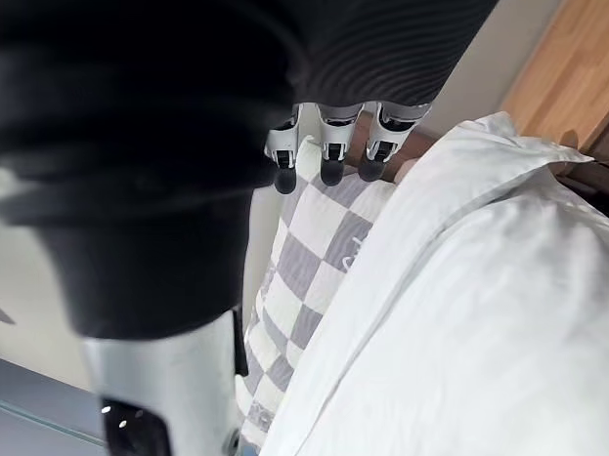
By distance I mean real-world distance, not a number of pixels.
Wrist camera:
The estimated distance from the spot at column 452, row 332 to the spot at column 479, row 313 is 3 cm.
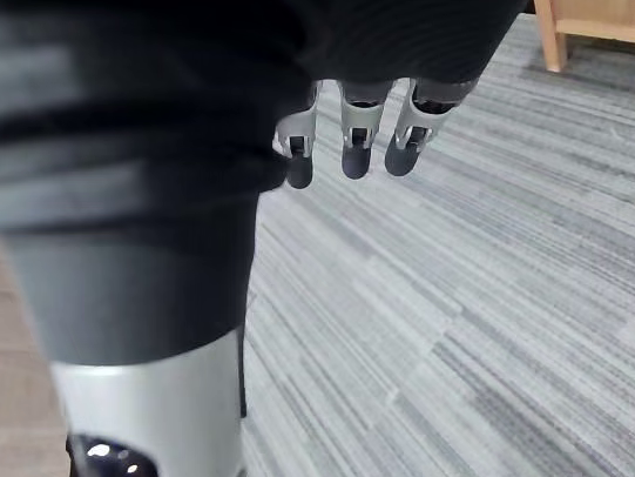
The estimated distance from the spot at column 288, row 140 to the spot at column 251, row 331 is 92 cm.
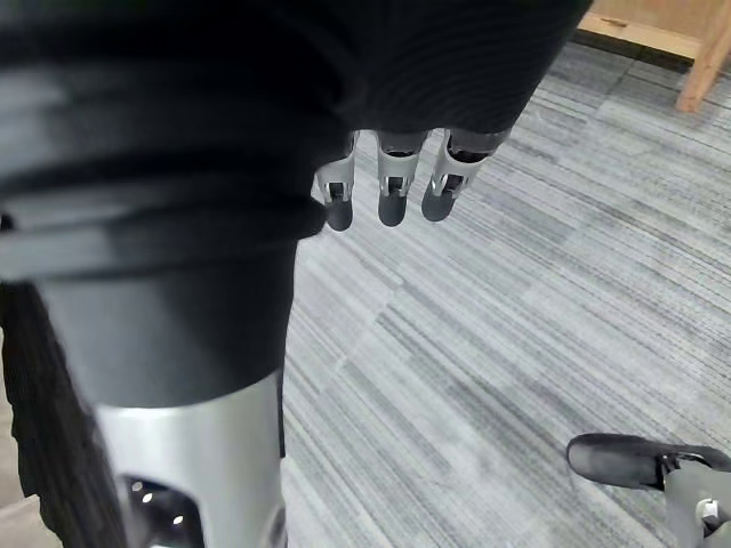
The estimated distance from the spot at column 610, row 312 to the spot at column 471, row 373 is 23 cm.
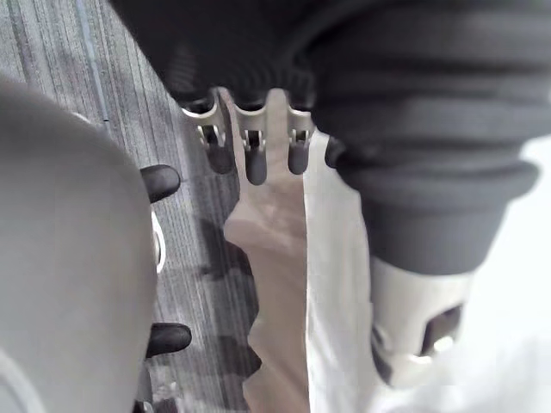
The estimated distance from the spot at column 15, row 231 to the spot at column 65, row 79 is 62 cm.
